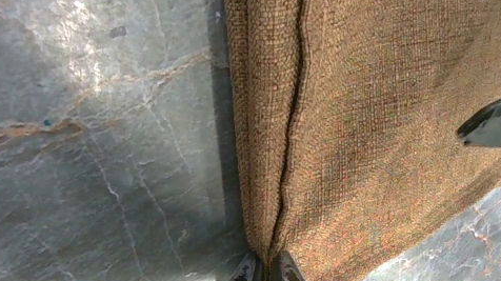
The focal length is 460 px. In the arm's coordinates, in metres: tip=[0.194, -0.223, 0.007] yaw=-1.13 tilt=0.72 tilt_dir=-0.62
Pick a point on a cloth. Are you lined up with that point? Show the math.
Cloth: pixel (383, 40)
Going straight down, the gripper lands at: (258, 256)
Error right in the image ≈ 0.045 m
Error up in the image ≈ 0.064 m
Image right, in the arm's axes = (cos(yaw), sin(yaw)) = (cos(-1.13), sin(-1.13)) = (0.427, -0.904)
Image up, in the arm's axes = (-sin(yaw), cos(yaw)) = (0.904, 0.427)
Move = error right × image right + error up × image up = 0.045 × (0.427, -0.904) + 0.064 × (0.904, 0.427) = (0.077, -0.013) m
New position = tip + move = (0.194, -0.223) + (0.077, -0.013) = (0.271, -0.236) m
Distance to move = √(0.077² + (-0.013)²) = 0.078 m
Lined up (within 0.02 m)? 0.078 ≥ 0.02, so no
